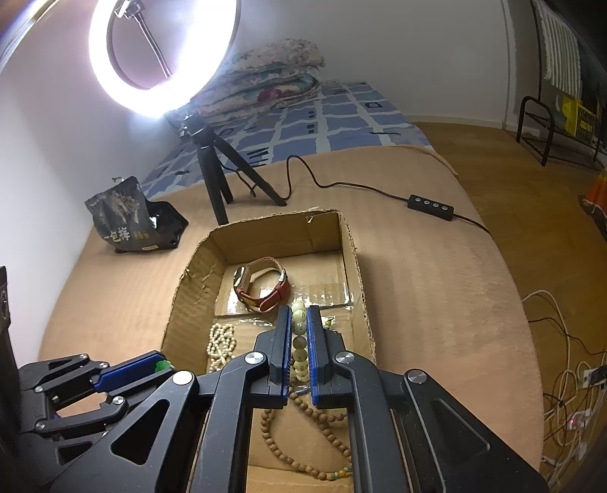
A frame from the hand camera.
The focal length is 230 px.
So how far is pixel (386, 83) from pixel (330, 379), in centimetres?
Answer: Looks like 158.1 cm.
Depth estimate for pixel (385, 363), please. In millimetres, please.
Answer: Close to 181 mm.
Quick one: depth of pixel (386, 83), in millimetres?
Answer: 1090 mm.
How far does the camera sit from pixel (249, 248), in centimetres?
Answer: 27.8 cm, roughly.
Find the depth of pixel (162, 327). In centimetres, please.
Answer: 26.3 cm, roughly.
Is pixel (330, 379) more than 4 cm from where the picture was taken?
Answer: yep
